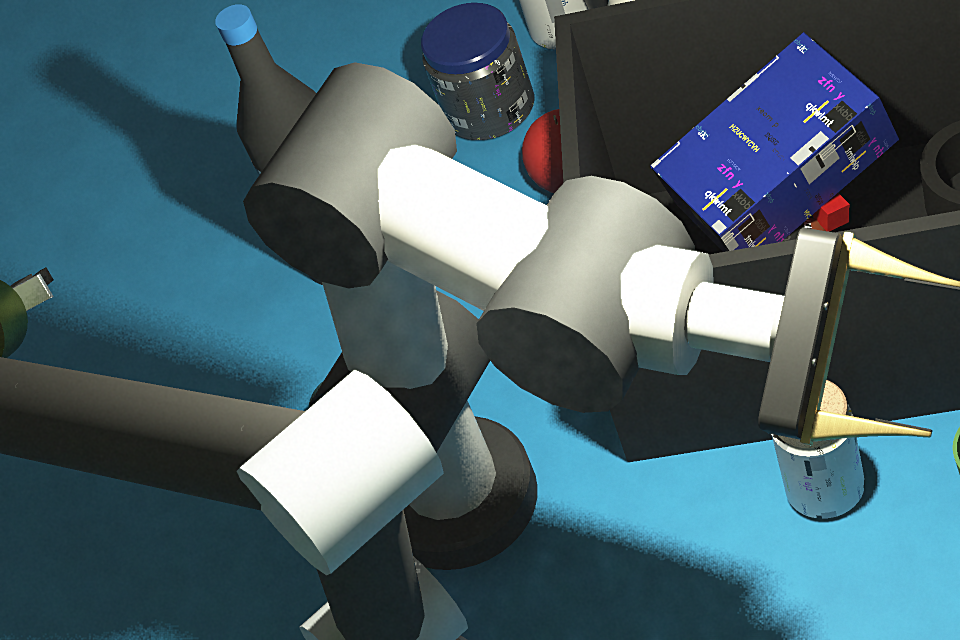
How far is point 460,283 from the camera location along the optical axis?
125.9cm

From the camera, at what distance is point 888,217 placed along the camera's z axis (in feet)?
5.638

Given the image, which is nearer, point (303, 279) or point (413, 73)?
point (303, 279)

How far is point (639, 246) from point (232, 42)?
0.540 metres

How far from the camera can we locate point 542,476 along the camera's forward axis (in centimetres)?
164.3

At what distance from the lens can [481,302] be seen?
1.259m

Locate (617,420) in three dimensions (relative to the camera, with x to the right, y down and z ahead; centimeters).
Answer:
(10.9, 7.9, 158.6)

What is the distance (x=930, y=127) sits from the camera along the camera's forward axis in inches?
68.70

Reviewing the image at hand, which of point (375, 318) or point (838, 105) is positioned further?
point (838, 105)

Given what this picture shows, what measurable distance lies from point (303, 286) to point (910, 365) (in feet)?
1.914

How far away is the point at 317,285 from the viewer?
6.040ft

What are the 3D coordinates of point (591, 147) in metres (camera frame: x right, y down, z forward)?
(0.091, -0.141, 1.646)

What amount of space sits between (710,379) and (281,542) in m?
0.389

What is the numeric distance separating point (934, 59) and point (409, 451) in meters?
0.742

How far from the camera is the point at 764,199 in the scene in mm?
1566

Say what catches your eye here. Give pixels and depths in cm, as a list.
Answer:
- jar (477, 71): 183.7 cm
- cube (833, 213): 161.1 cm

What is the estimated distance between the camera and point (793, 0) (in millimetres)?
1631

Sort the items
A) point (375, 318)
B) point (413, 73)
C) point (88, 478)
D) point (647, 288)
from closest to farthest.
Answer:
point (647, 288)
point (375, 318)
point (88, 478)
point (413, 73)
